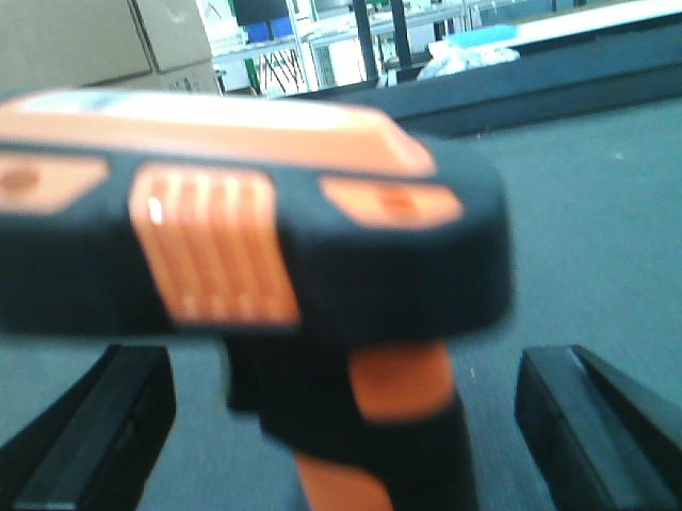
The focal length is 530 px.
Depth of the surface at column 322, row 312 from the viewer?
0.083 m
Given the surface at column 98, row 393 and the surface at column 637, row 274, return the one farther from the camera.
The surface at column 637, row 274
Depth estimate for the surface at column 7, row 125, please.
0.086 m
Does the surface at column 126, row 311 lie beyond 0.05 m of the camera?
Yes
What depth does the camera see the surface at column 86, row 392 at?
0.096 m
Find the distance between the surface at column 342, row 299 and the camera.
0.083 m
